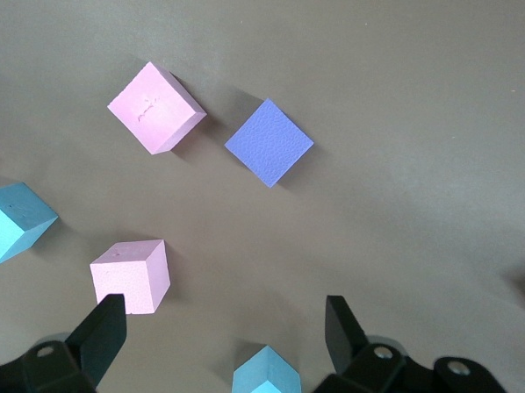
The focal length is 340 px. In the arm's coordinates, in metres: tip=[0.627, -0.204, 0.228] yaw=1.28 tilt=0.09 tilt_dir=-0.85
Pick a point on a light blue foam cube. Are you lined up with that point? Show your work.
Light blue foam cube: at (266, 373)
Spot straight below the gripper: (247, 206)
Error right in the image ≈ 0.020 m
Error up in the image ≈ -0.184 m
Image right, in the arm's axes = (cos(yaw), sin(yaw)) = (cos(1.28), sin(1.28)) = (0.287, 0.958)
Image up, in the arm's axes = (-sin(yaw), cos(yaw)) = (-0.958, 0.287)
Move = error right * image right + error up * image up = 0.020 * (0.287, 0.958) + (-0.184) * (-0.958, 0.287) = (0.182, -0.034) m
New position = tip + move = (0.627, -0.204) + (0.182, -0.034) = (0.809, -0.238) m
Distance to move = sqrt(0.182^2 + (-0.034)^2) = 0.185 m
Lined up (within 0.02 m)? 0.185 >= 0.02, so no
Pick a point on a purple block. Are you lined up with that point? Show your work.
Purple block: at (132, 269)
Spot straight below the gripper: (247, 206)
Error right in the image ≈ -0.118 m
Error up in the image ≈ -0.053 m
Image right, in the arm's axes = (cos(yaw), sin(yaw)) = (cos(1.28), sin(1.28)) = (0.287, 0.958)
Image up, in the arm's axes = (-sin(yaw), cos(yaw)) = (-0.958, 0.287)
Move = error right * image right + error up * image up = -0.118 * (0.287, 0.958) + (-0.053) * (-0.958, 0.287) = (0.017, -0.128) m
New position = tip + move = (0.627, -0.204) + (0.017, -0.128) = (0.644, -0.332) m
Distance to move = sqrt(0.017^2 + (-0.128)^2) = 0.129 m
Lined up (within 0.02 m)? 0.129 >= 0.02, so no
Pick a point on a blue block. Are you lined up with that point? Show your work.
Blue block: at (7, 217)
Spot straight below the gripper: (247, 206)
Error right in the image ≈ -0.249 m
Error up in the image ≈ 0.002 m
Image right, in the arm's axes = (cos(yaw), sin(yaw)) = (cos(1.28), sin(1.28)) = (0.287, 0.958)
Image up, in the arm's axes = (-sin(yaw), cos(yaw)) = (-0.958, 0.287)
Move = error right * image right + error up * image up = -0.249 * (0.287, 0.958) + 0.002 * (-0.958, 0.287) = (-0.073, -0.238) m
New position = tip + move = (0.627, -0.204) + (-0.073, -0.238) = (0.554, -0.442) m
Distance to move = sqrt((-0.073)^2 + (-0.238)^2) = 0.249 m
Lined up (within 0.02 m)? 0.249 >= 0.02, so no
